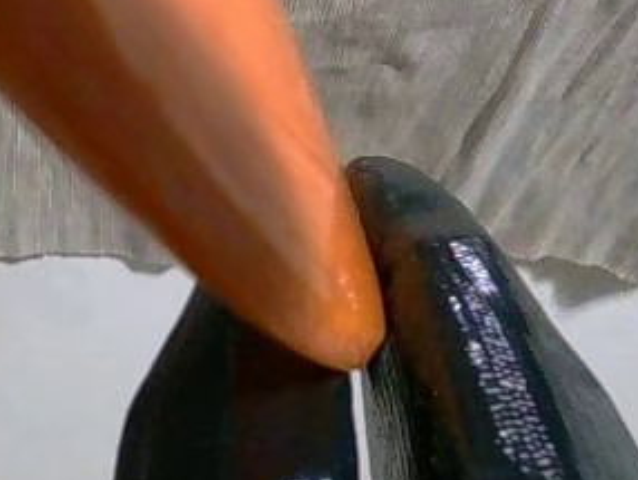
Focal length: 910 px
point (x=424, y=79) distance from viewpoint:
30.7 cm.
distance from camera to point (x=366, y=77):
30.2 cm.
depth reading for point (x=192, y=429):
6.5 cm.
